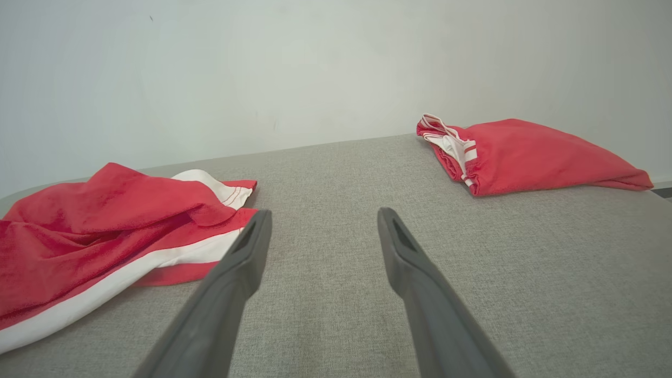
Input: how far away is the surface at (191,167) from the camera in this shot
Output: About 43.8 centimetres.
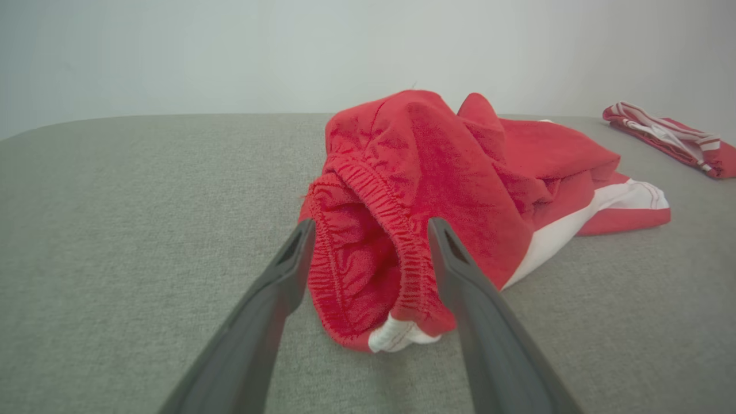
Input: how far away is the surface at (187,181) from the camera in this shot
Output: About 23.7 centimetres.
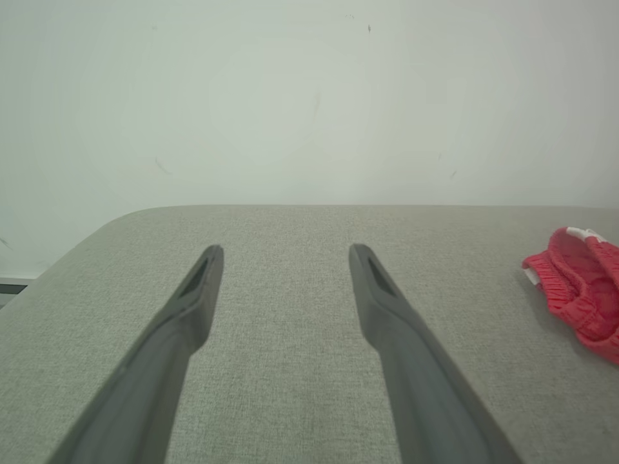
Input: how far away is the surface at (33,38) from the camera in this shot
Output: About 54.8 centimetres.
